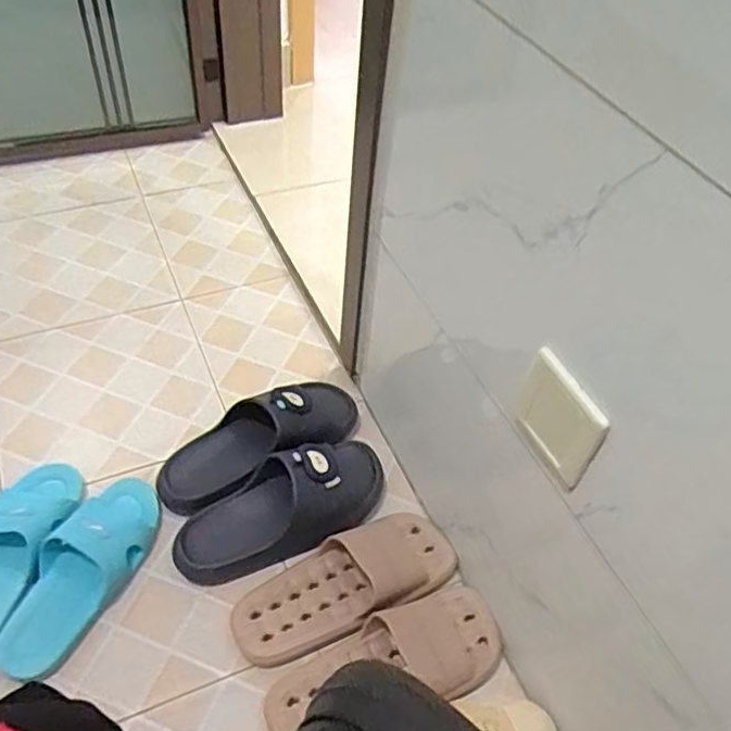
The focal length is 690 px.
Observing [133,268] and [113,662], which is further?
[133,268]

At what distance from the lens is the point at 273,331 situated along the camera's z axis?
3.628ft

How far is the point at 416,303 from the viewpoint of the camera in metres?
0.939

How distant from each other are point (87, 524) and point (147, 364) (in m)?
0.301

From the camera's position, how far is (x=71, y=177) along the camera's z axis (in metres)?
1.375

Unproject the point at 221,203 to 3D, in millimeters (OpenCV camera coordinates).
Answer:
(-281, -314, 1335)

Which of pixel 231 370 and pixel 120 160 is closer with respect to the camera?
pixel 231 370

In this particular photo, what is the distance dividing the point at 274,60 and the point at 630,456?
3.221ft

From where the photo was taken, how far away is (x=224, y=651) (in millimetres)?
768

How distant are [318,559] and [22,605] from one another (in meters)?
0.354

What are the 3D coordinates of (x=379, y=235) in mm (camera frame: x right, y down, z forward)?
(17, -156, 824)

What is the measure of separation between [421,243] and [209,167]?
0.717 m

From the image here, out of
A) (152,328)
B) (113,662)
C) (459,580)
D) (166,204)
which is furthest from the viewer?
(166,204)

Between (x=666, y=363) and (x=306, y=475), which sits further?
(x=666, y=363)

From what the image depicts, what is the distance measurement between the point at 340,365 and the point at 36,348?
1.585 feet

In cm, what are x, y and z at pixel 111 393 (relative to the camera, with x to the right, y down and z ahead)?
(-37.4, 4.2, 100.5)

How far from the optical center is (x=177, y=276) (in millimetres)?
1197

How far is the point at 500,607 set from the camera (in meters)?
0.798

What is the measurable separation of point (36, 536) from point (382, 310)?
51.7cm

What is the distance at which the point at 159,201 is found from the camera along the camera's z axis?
4.374 ft

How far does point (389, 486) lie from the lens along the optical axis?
0.934 m

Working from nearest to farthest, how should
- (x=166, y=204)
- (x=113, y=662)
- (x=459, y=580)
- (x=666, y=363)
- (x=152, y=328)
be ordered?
1. (x=113, y=662)
2. (x=459, y=580)
3. (x=666, y=363)
4. (x=152, y=328)
5. (x=166, y=204)

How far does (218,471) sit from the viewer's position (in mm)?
885
